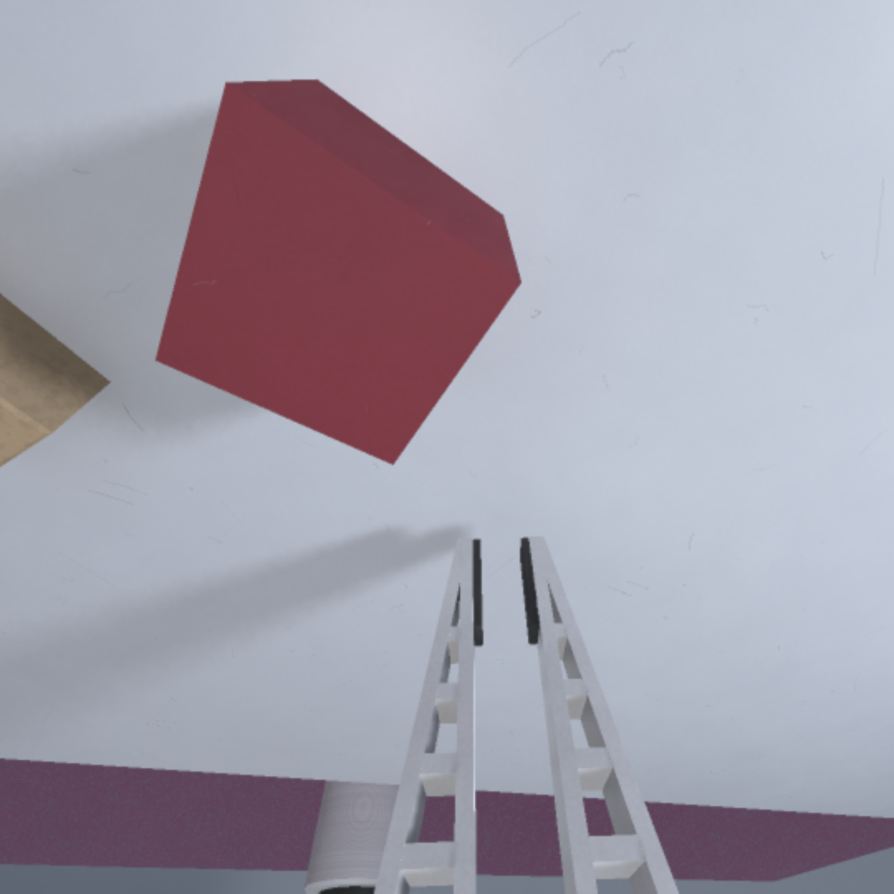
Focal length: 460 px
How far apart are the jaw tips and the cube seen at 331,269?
0.094 meters.
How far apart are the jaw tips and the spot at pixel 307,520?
0.061 meters.
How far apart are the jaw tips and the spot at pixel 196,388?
0.090 meters.
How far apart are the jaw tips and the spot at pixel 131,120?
0.121 meters.
